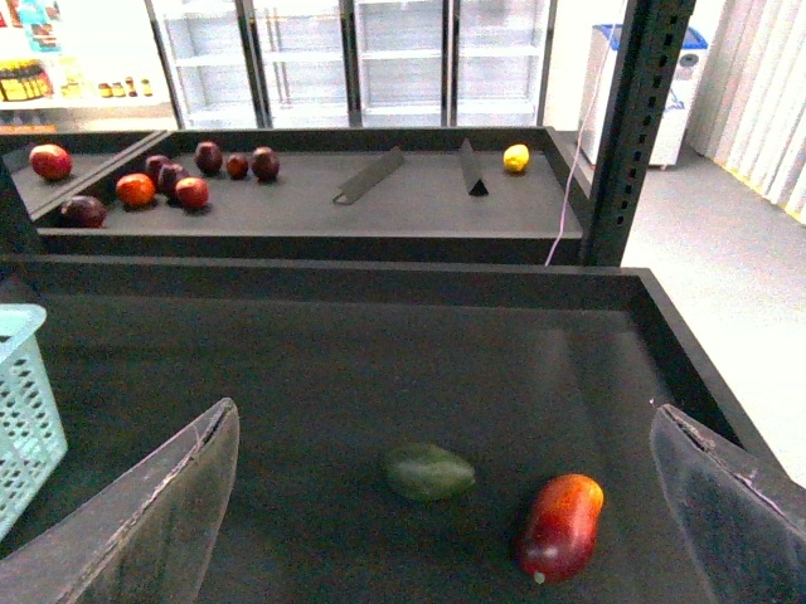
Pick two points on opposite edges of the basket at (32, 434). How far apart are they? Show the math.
Real span: about 20.4 cm
Edge pixels: (33, 305), (33, 496)
Span in the image = 496 - 305 = 191 px
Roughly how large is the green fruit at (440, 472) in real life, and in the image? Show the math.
Real span: about 9.3 cm
Edge pixels: (385, 472), (474, 472)
Span in the image = 474 - 385 = 89 px
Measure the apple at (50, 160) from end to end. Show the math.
Real span: about 9.7 cm
Edge pixels: (50, 145), (50, 180)
Span in the image = 180 - 145 = 35 px
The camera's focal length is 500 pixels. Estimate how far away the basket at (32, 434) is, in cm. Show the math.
Distance from the camera = focal length * real span / span in the image = 500 * 20.4 / 191 = 53.4 cm
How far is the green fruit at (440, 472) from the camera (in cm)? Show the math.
Distance from the camera = focal length * real span / span in the image = 500 * 9.3 / 89 = 52.2 cm
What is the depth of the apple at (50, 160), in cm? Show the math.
Distance from the camera = focal length * real span / span in the image = 500 * 9.7 / 35 = 138.6 cm
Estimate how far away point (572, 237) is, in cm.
87.8
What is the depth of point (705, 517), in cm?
8.4
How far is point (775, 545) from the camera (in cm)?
7.1
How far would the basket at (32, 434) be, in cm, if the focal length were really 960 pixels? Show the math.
Distance from the camera = focal length * real span / span in the image = 960 * 20.4 / 191 = 102.5 cm
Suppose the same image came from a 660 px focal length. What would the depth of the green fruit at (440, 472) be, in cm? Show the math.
Distance from the camera = focal length * real span / span in the image = 660 * 9.3 / 89 = 69.0 cm
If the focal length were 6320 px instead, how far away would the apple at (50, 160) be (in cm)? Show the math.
Distance from the camera = focal length * real span / span in the image = 6320 * 9.7 / 35 = 1751.5 cm
